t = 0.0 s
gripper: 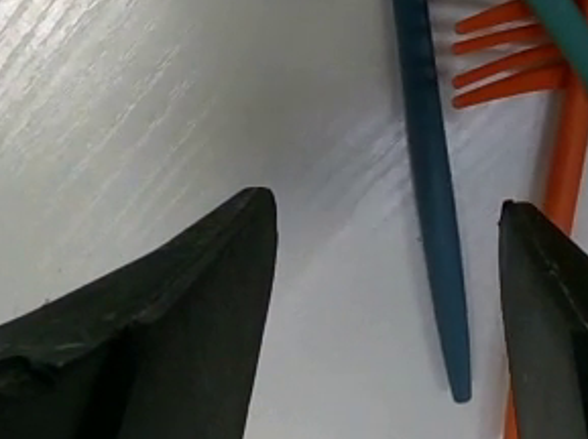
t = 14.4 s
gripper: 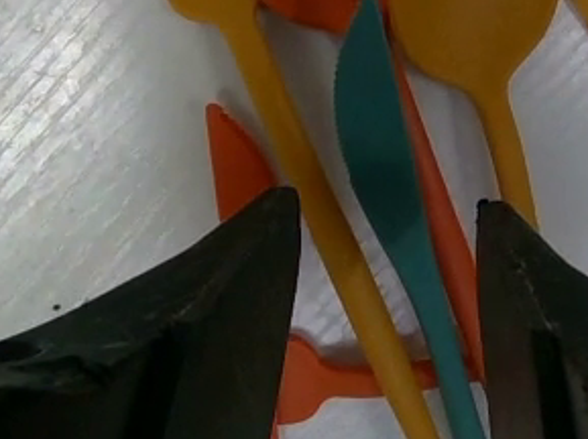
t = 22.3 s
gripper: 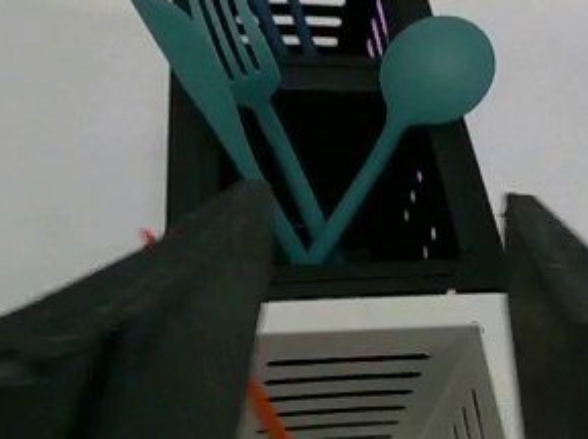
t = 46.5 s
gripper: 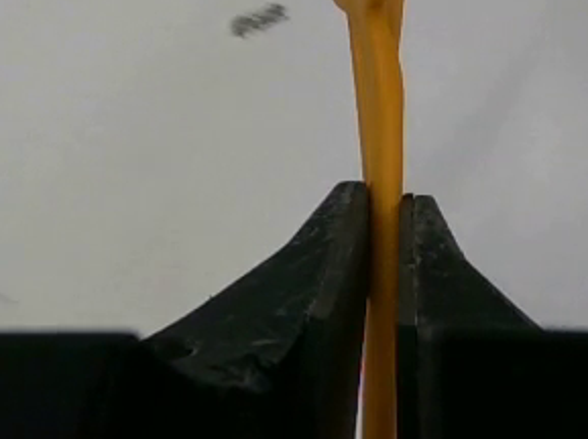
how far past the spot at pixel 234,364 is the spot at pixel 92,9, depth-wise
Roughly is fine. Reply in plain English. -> By about 34cm.
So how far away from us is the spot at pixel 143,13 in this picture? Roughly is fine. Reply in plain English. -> Looks like 41cm.
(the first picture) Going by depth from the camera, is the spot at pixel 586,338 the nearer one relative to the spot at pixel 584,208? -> Yes.
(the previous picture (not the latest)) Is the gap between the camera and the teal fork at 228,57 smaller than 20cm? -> No.
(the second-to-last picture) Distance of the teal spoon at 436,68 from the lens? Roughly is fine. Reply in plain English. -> 28cm.
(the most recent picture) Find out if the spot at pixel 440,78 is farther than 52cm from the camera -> No.
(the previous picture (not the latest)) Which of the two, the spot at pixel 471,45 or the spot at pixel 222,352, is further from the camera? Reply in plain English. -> The spot at pixel 471,45 is further away.
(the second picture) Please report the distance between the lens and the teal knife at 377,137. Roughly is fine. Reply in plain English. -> 16cm from the camera.
